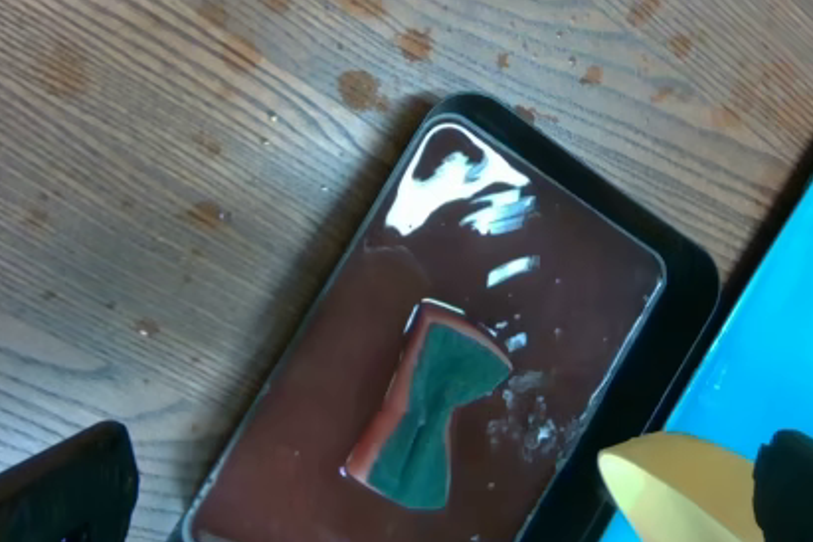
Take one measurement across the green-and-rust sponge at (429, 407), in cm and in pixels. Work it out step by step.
Actual size ~ 9.5 cm
Endpoints: (386, 497), (468, 328)
Apparent size = sqrt((468 - 386)**2 + (497 - 328)**2) = 188 px
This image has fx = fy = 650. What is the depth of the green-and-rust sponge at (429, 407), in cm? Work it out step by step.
Depth = focal length * actual size / apparent size = 650 * 9.5 / 188 = 32.8 cm
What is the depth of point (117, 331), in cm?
29.8
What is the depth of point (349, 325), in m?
0.324
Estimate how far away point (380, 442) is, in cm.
32.3
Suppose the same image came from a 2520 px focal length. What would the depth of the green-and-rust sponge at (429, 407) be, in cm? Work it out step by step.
Depth = focal length * actual size / apparent size = 2520 * 9.5 / 188 = 127.3 cm
